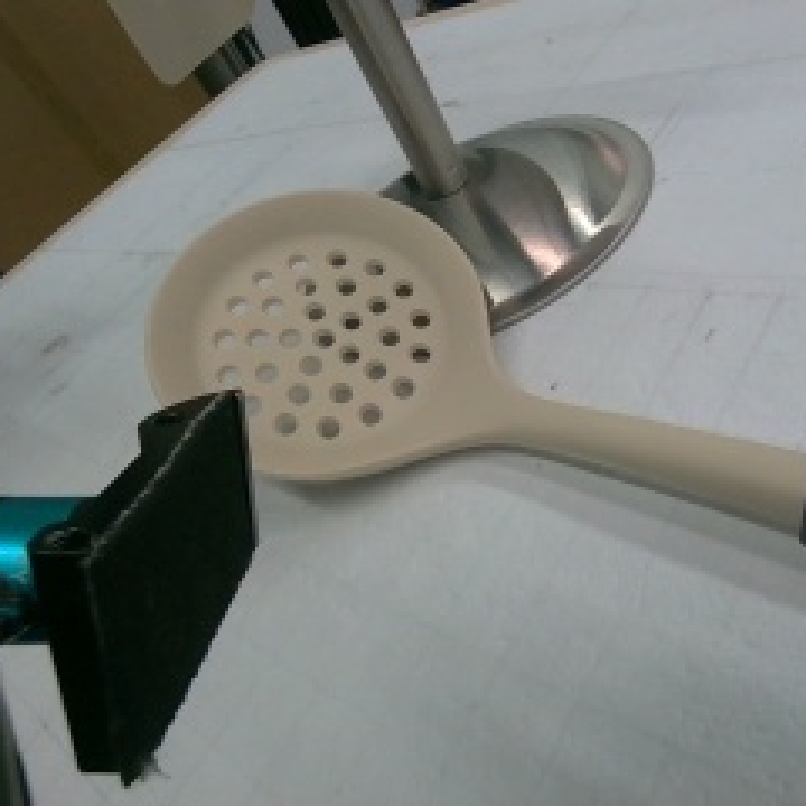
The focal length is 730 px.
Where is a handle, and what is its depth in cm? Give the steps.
Pixel: (743, 478)
Edges: (642, 484), (661, 423)
Size in pixels = √((661 - 642)² + (484 - 423)²) = 64 px
Physical size ≈ 1.4 cm
Depth = focal length · physical size / size in pixels = 730 · 1.4 / 64 = 16.0 cm
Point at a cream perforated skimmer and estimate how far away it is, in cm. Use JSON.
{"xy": [317, 310], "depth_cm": 23.4}
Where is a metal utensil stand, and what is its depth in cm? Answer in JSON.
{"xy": [535, 193], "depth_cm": 25.7}
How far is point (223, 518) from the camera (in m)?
0.095
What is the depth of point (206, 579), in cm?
8.8
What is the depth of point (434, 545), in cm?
18.3
